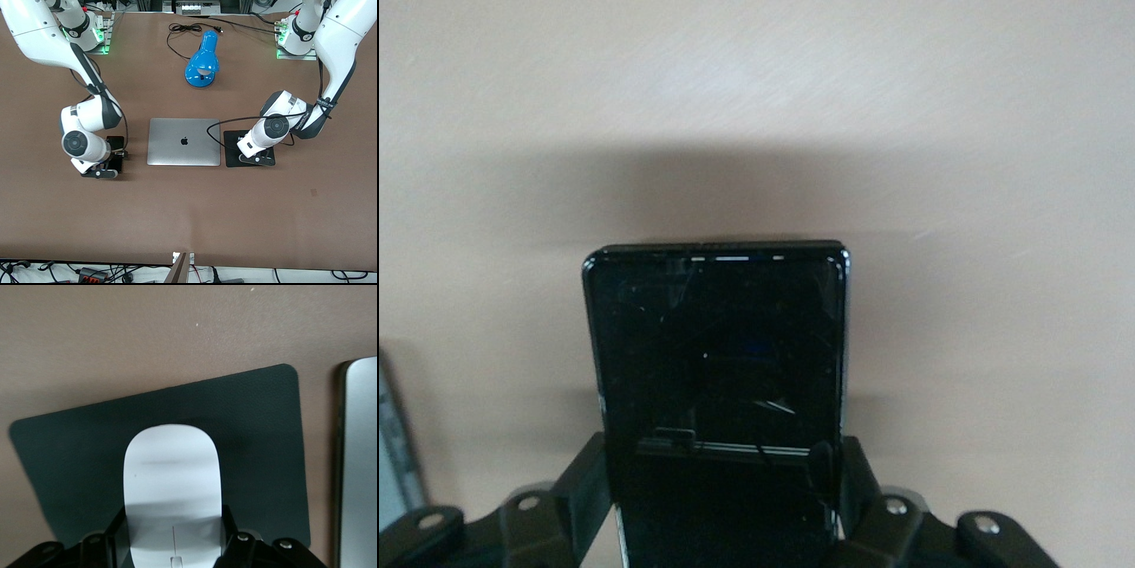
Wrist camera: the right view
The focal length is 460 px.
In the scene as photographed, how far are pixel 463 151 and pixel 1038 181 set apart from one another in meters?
0.186

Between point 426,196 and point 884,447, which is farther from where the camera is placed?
point 884,447

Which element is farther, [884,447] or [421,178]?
[884,447]

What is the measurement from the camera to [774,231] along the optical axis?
6.01 inches

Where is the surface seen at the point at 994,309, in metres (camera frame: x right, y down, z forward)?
(0.083, 0.008, 0.160)

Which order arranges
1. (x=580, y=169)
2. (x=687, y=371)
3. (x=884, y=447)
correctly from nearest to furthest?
(x=687, y=371), (x=580, y=169), (x=884, y=447)

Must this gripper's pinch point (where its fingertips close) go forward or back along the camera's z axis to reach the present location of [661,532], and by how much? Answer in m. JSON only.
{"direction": "back", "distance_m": 0.027}

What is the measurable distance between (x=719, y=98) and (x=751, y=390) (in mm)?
89

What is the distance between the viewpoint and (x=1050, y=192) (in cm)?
14.9

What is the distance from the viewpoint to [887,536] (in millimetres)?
98

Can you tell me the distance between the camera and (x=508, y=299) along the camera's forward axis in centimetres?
15.9

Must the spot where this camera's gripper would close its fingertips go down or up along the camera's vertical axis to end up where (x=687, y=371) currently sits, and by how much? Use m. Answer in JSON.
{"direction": "up", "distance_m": 0.037}

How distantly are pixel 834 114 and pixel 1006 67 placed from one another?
54 mm

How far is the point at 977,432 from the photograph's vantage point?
17.4cm

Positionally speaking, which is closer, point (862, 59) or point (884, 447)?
point (862, 59)

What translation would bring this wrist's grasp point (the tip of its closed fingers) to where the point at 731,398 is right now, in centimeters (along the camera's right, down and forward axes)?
(0.3, -2.9, -3.8)

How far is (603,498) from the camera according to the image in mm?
137

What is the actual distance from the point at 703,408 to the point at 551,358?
72 mm

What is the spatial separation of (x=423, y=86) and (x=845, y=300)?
14.4 cm

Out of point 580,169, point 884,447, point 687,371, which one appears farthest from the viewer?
point 884,447

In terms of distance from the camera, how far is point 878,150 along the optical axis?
145mm

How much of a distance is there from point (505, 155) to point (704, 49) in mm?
72

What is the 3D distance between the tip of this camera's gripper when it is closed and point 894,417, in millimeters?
63

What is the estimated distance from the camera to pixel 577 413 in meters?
0.172

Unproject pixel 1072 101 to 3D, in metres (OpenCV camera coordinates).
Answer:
(0.097, -0.057, 0.141)

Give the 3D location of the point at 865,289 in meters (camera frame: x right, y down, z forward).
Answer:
(0.037, 0.001, 0.158)

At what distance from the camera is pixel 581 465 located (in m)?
0.130
